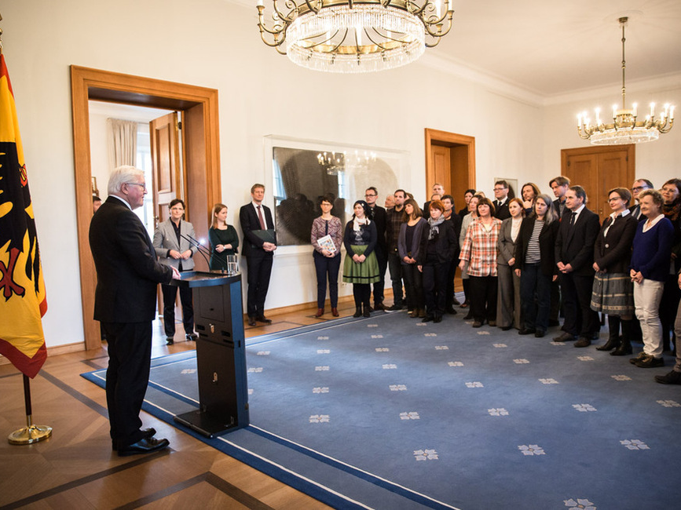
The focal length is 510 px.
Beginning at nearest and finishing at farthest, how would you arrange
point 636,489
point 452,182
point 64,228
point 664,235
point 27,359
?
point 636,489 → point 27,359 → point 664,235 → point 64,228 → point 452,182

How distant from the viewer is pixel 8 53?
14.9 ft

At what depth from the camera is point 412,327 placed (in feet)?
19.0

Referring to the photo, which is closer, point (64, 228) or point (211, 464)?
point (211, 464)

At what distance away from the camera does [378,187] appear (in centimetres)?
792

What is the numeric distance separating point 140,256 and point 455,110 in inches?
309

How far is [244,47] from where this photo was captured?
620cm

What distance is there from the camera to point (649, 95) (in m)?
10.4

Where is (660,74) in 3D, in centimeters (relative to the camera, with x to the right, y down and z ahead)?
(627, -354, 1003)

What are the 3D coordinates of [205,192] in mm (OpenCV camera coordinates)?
(-1558, -721, 5945)

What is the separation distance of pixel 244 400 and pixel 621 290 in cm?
324

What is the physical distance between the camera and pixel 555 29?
7540mm

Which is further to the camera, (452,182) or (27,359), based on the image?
(452,182)

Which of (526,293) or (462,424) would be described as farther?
(526,293)

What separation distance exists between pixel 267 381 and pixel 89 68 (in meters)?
3.47

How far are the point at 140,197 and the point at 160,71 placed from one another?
3.17 metres

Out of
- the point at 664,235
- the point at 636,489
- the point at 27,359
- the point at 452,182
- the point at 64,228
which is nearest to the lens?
the point at 636,489

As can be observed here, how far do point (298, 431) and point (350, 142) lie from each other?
17.0 ft

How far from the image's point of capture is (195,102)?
5.80 m

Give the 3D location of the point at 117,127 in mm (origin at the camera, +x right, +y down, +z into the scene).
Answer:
(-3986, -2281, 9214)

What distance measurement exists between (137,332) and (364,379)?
186cm

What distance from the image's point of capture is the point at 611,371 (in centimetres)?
406

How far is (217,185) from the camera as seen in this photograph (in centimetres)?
596
